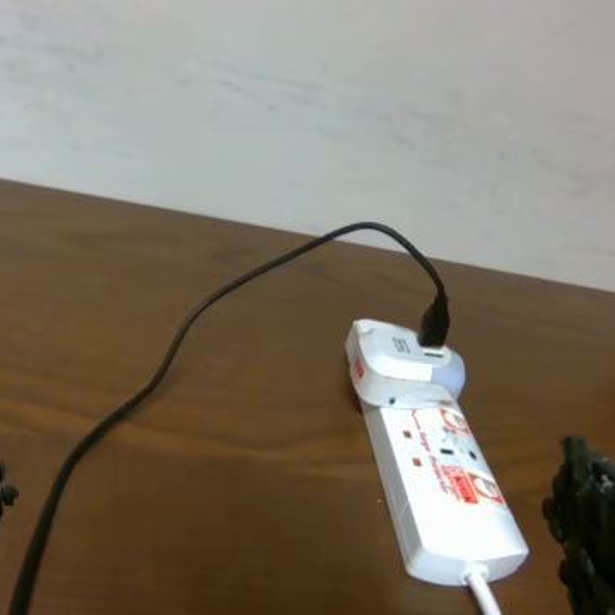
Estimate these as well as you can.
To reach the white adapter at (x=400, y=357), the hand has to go right.
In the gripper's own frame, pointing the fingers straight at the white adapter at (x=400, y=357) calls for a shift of 3.3 inches to the right and 4.0 inches down.
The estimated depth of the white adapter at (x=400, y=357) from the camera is 13.5 inches.
